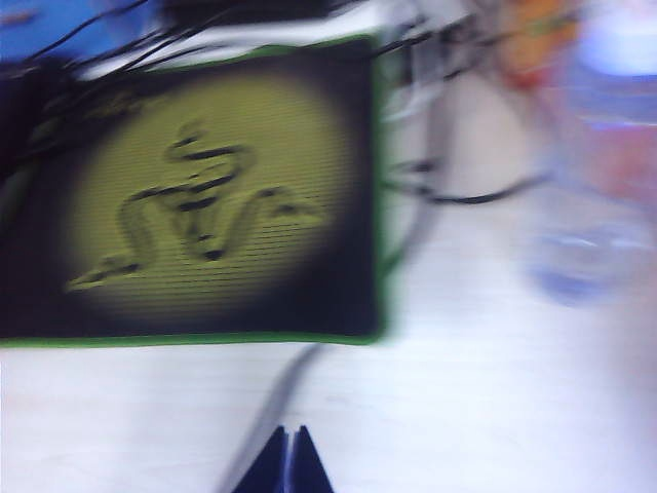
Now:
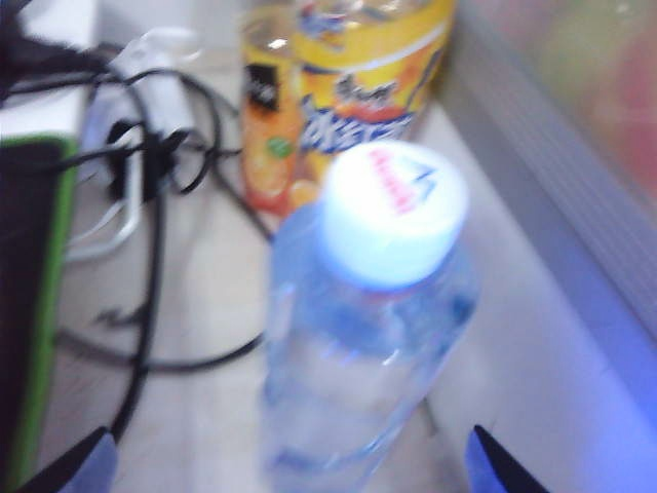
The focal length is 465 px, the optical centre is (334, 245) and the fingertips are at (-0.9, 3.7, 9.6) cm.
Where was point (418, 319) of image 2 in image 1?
out of view
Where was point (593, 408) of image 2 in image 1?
out of view
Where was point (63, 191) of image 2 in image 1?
[376, 71]
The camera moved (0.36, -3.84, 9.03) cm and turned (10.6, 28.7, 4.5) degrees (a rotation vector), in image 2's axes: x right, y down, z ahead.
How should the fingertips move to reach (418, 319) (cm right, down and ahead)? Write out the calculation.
In image 1: out of view, so can't triangulate
Depth by eye ≈ 11.5 cm
Right of the camera = (x - centre x) × depth / focal length = (418 - 334) × 11.5 / 465 = 2.1 cm
Down from the camera = (y - centre y) × depth / focal length = (319 - 245) × 11.5 / 465 = 1.8 cm
Offset = (right, down, depth) - fingertips = (2.1, 1.8, 11.5) - (-0.9, 3.7, 9.6) = (3.0, -1.9, 1.9) cm
Between the fingers? no
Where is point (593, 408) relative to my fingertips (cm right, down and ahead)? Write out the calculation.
In image 1: out of view, so can't triangulate
Depth by eye ≈ 14.9 cm
Right of the camera = (x - centre x) × depth / focal length = (593 - 334) × 14.9 / 465 = 8.3 cm
Down from the camera = (y - centre y) × depth / focal length = (408 - 245) × 14.9 / 465 = 5.2 cm
Offset = (right, down, depth) - fingertips = (8.3, 5.2, 14.9) - (-0.9, 3.7, 9.6) = (9.2, 1.5, 5.3) cm
Between the fingers? no
